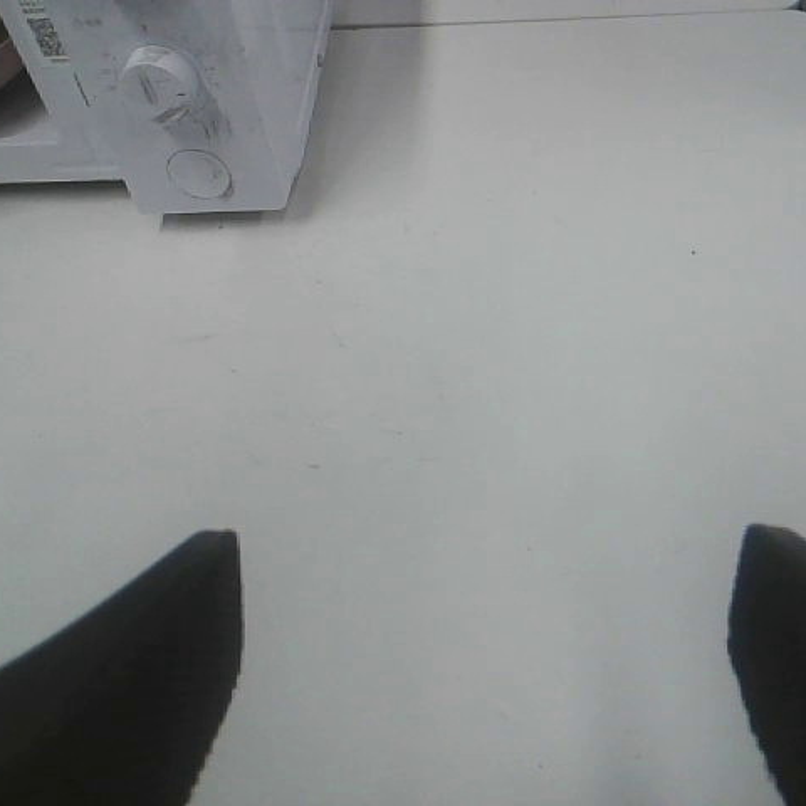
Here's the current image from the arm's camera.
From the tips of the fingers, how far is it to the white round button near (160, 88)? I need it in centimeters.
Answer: Roughly 39.8 cm.
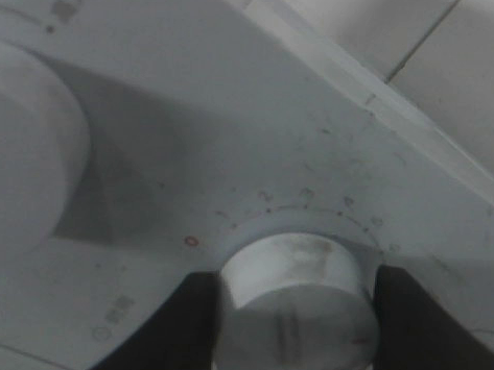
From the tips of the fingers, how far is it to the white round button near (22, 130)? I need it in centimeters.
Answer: Roughly 6.8 cm.
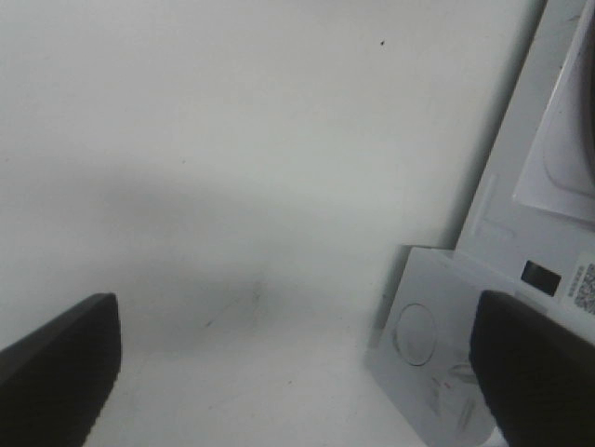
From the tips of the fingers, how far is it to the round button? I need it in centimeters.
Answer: Roughly 18.3 cm.
